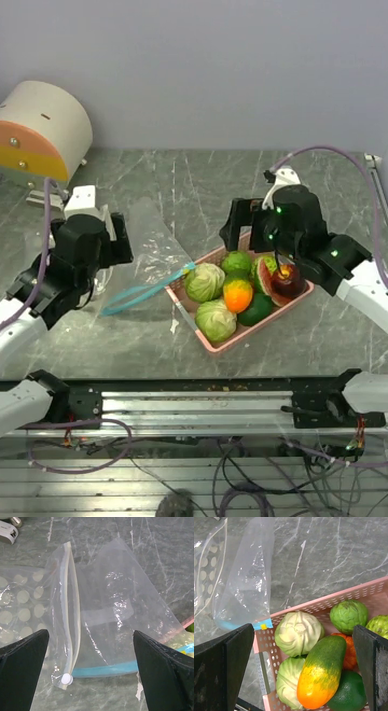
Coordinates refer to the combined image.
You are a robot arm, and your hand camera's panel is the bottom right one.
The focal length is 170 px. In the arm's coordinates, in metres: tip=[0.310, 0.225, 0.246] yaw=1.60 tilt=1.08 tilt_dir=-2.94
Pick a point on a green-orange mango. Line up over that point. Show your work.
Green-orange mango: at (323, 673)
Where the gripper would land: (337, 631)
Error right in the image ≈ -0.009 m
Error up in the image ≈ -0.062 m
Image right, in the arm's axes = (cos(yaw), sin(yaw)) = (cos(1.60), sin(1.60)) = (-0.029, 1.000)
Image up, in the arm's axes = (-sin(yaw), cos(yaw)) = (-1.000, -0.029)
Move = error right · image right + error up · image up = -0.009 · (-0.029, 1.000) + (-0.062) · (-1.000, -0.029) = (0.062, -0.007) m
Goal = tip + move = (0.310, 0.225) + (0.062, -0.007) = (0.372, 0.218) m
Length of the move = √(0.062² + (-0.007)²) = 0.062 m
Already lined up (within 0.02 m)? 0.062 ≥ 0.02, so no
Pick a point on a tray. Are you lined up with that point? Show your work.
Tray: at (340, 597)
Where the gripper would land: (337, 631)
Error right in the image ≈ 0.011 m
Error up in the image ≈ 0.064 m
Image right, in the arm's axes = (cos(yaw), sin(yaw)) = (cos(1.60), sin(1.60)) = (-0.029, 1.000)
Image up, in the arm's axes = (-sin(yaw), cos(yaw)) = (-1.000, -0.029)
Move = error right · image right + error up · image up = 0.011 · (-0.029, 1.000) + 0.064 · (-1.000, -0.029) = (-0.064, 0.009) m
Goal = tip + move = (0.310, 0.225) + (-0.064, 0.009) = (0.246, 0.234) m
Length of the move = √((-0.064)² + 0.009²) = 0.065 m
Lined up (within 0.02 m)? 0.065 ≥ 0.02, so no
